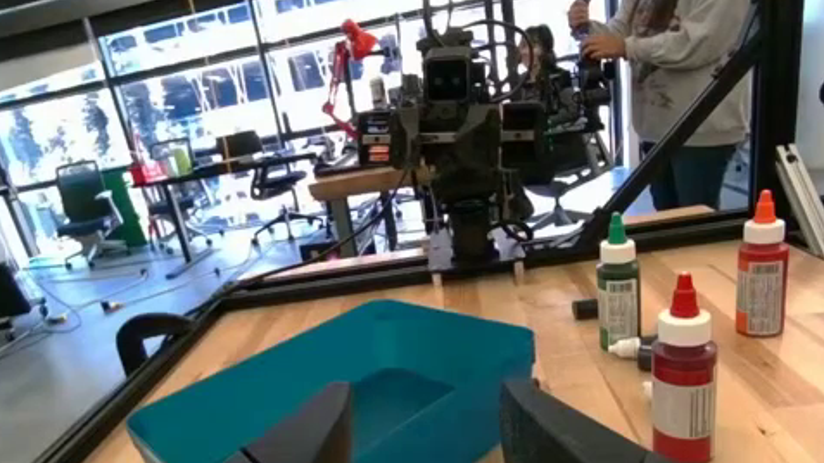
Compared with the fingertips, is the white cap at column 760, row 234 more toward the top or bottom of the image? top
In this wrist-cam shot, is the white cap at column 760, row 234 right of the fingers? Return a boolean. true
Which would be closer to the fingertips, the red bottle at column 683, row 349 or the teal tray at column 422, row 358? the red bottle
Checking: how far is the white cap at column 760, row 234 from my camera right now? roughly 438 mm
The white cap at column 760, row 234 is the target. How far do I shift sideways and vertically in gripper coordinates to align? 291 mm to the right, 37 mm down
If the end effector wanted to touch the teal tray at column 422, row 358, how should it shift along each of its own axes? 27 mm to the right, 153 mm down, 356 mm forward
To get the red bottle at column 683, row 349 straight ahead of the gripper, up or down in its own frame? down
